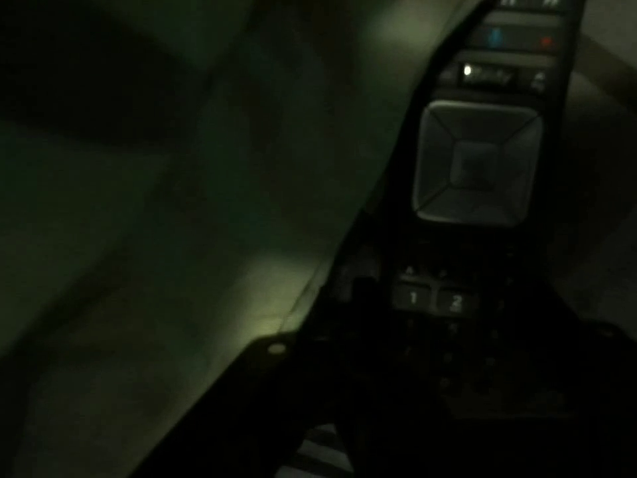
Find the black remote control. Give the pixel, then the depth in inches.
(478,162), 5.0 inches
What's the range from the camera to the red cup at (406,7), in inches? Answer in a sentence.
I don't see a red cup.
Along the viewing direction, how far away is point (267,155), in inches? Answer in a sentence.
From where the picture was taken, point (267,155) is about 4.1 inches away.
